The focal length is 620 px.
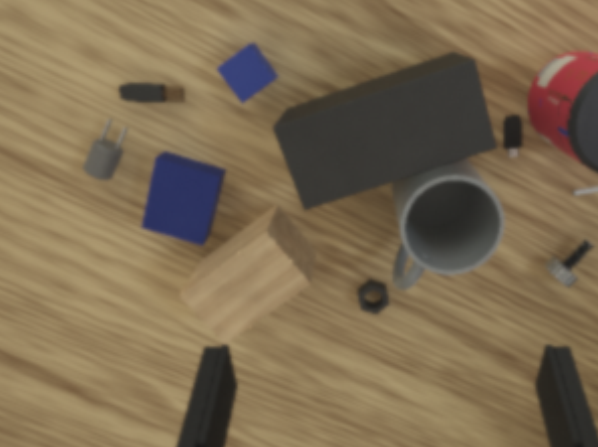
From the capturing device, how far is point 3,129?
0.528m

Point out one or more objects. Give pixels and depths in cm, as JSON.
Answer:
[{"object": "nut", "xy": [373, 288], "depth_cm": 52.8}, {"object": "block", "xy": [250, 274], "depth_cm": 47.0}, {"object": "mug", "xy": [445, 222], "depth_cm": 51.4}, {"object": "plug", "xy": [512, 135], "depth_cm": 48.3}, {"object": "cube", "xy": [248, 71], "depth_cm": 46.6}, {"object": "box", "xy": [385, 129], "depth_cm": 40.7}]

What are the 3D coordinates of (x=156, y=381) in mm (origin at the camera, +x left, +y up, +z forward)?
(132, -148, 591)

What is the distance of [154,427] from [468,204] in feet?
1.203

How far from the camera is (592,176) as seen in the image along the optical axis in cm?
49.5

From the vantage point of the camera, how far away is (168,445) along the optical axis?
61.3 cm

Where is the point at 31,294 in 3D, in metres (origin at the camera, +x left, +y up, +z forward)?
(0.232, -0.064, 0.572)

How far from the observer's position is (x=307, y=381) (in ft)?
1.898

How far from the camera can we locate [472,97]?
395mm

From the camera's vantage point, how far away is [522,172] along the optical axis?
0.499 metres

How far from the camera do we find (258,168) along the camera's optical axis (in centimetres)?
51.9

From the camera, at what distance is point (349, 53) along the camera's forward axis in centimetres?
48.4
